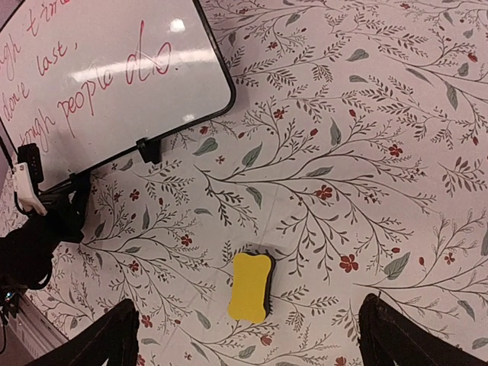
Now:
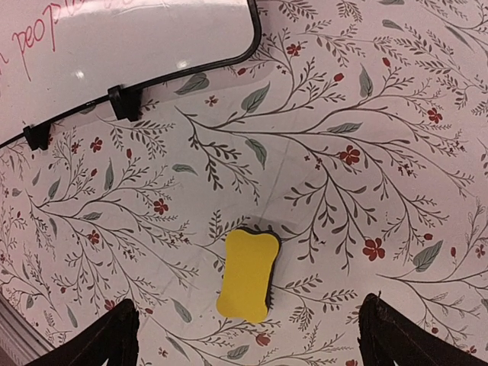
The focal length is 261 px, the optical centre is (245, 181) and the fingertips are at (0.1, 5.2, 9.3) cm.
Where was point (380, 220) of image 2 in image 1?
[351, 240]
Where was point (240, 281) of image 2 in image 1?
[244, 291]
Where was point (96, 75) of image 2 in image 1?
[125, 132]
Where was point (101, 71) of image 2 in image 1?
[129, 129]
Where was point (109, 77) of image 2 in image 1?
[135, 133]
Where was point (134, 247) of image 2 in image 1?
[166, 272]
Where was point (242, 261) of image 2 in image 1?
[245, 276]
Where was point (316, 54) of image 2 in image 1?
[296, 115]
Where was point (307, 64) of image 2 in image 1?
[289, 124]
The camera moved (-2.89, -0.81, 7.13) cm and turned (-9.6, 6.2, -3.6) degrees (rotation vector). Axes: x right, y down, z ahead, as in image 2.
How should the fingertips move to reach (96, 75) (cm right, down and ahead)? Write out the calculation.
Same point in image 1: (125, 132)
Lens distortion: too large to triangulate
Estimated depth: about 19.9 cm
Right of the camera: about -13.7 cm
Down from the camera: about -9.7 cm
Offset = (right, down, depth) - fingertips = (-13.7, -9.7, 19.9) - (0.1, 5.2, 9.3) = (-13.8, -14.9, 10.6) cm
Between the fingers? no
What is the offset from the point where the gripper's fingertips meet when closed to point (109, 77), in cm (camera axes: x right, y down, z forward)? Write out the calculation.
Same point in image 1: (135, 133)
Lens distortion: too large to triangulate
Estimated depth: about 19.9 cm
Right of the camera: about -12.2 cm
Down from the camera: about -9.4 cm
Offset = (right, down, depth) - fingertips = (-12.2, -9.4, 19.9) - (0.1, 5.2, 9.3) = (-12.3, -14.6, 10.6) cm
Between the fingers? no
